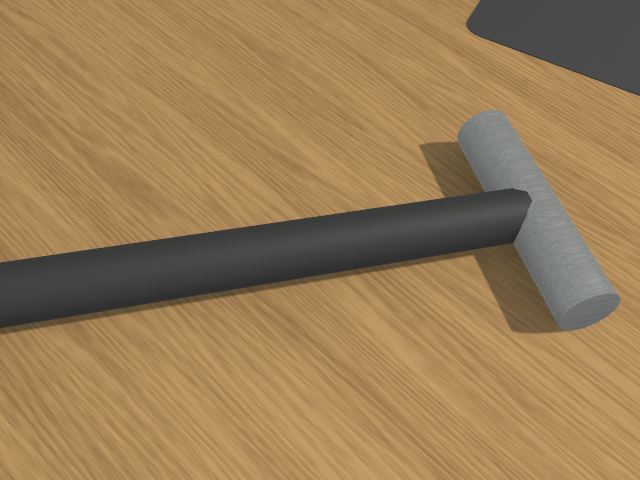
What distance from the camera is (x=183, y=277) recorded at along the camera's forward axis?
0.904ft

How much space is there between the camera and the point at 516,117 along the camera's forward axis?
387 mm

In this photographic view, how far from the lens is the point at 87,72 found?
375 millimetres

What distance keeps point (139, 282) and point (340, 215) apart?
0.086 meters

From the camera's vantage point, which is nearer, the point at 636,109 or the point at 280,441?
the point at 280,441

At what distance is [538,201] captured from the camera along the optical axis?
1.023ft

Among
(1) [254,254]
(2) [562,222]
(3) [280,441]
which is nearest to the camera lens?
(3) [280,441]

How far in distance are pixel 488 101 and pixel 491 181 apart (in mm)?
81

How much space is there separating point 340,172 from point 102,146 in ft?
0.376

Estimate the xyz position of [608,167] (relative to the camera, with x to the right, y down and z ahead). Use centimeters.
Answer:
(14.9, -3.7, 36.9)

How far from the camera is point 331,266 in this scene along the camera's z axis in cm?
29.3

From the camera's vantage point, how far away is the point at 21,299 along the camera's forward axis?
261 millimetres

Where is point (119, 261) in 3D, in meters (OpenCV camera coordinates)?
(-0.076, 0.008, 0.271)

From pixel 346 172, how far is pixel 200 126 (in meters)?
0.077

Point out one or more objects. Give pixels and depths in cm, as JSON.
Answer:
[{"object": "hammer", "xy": [337, 246], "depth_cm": 29.0}]

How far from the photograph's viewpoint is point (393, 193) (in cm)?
34.2

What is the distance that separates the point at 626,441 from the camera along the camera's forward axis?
273 mm

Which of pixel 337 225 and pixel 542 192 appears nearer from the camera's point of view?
pixel 337 225
